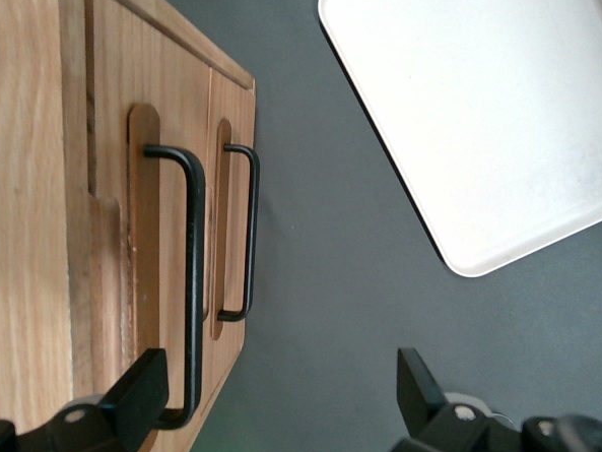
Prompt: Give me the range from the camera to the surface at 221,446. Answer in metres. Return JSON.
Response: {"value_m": 0.570}

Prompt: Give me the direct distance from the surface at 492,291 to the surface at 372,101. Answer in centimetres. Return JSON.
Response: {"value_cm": 27.6}

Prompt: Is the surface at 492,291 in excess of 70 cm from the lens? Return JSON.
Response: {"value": false}

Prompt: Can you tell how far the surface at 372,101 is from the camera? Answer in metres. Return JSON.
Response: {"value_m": 0.455}

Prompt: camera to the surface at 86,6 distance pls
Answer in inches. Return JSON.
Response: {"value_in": 6.2}

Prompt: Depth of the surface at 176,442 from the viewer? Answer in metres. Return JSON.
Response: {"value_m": 0.277}

